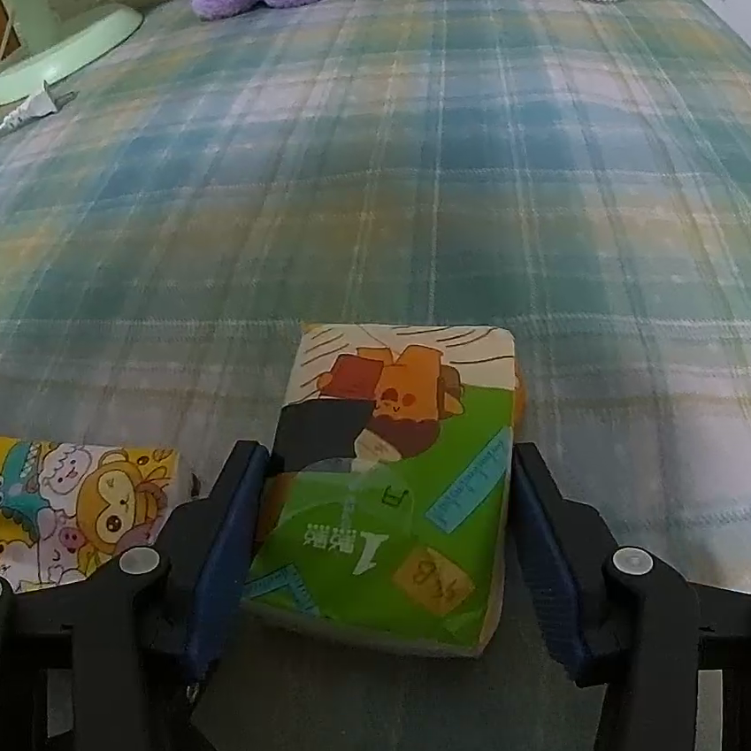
distance camera the green pack
Use mm.
Answer: 99 millimeters.
Tell me how wide the green pack is. Use mm.
Answer: 46 millimeters.
